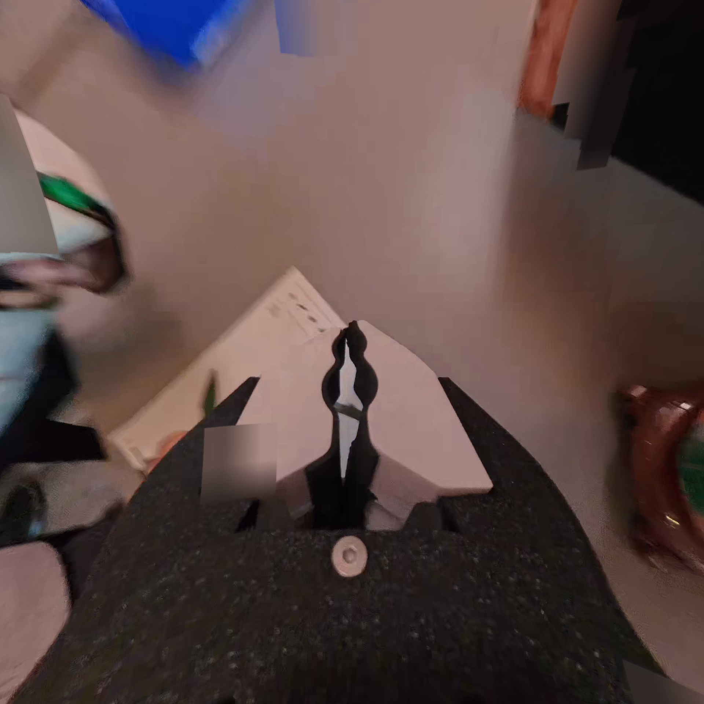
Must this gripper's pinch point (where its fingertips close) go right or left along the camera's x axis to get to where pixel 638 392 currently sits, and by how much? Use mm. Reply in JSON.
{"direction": "right", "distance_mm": 123}

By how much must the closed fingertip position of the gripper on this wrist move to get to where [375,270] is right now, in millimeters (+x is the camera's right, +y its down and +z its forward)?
(16, -42, 46)

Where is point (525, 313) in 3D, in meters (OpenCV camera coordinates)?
(0.093, -0.021, 0.158)

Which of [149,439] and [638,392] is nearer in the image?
[638,392]

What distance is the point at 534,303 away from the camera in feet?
0.52

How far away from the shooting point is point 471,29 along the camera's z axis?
20.0 centimetres

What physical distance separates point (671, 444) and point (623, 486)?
0.111 ft

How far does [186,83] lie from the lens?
28.2cm

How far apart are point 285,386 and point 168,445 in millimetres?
172

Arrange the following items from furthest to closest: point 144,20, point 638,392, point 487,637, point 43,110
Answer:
point 43,110 → point 144,20 → point 638,392 → point 487,637

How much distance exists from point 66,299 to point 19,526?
162.0 cm

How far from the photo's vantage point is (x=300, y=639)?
4.1cm

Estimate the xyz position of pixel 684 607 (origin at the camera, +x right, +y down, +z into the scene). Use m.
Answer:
(0.132, 0.102, 0.118)

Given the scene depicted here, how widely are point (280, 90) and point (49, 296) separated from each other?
0.23 m

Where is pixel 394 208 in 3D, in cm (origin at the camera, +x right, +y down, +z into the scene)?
(2.8, -9.4, 19.3)

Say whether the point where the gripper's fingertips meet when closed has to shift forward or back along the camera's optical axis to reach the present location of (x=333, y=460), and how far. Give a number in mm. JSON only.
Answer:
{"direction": "back", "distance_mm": 70}

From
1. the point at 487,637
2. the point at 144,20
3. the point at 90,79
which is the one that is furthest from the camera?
the point at 90,79

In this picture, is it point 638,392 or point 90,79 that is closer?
point 638,392

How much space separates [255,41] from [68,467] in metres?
1.62

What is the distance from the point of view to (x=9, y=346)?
0.20 meters

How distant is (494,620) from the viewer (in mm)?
43

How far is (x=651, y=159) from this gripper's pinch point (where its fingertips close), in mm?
170

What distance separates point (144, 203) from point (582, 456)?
0.37 metres

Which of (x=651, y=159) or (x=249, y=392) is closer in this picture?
(x=249, y=392)

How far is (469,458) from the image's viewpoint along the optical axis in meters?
0.07

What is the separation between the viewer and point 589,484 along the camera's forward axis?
0.14m

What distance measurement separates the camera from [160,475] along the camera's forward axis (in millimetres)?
66
